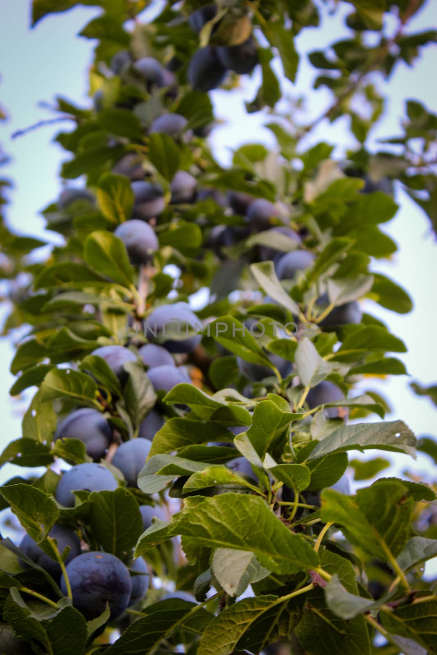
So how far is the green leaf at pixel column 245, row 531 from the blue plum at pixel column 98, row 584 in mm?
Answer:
108 mm
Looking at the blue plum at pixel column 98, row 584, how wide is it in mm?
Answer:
31 mm
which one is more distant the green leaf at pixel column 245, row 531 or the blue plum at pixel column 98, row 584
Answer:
the blue plum
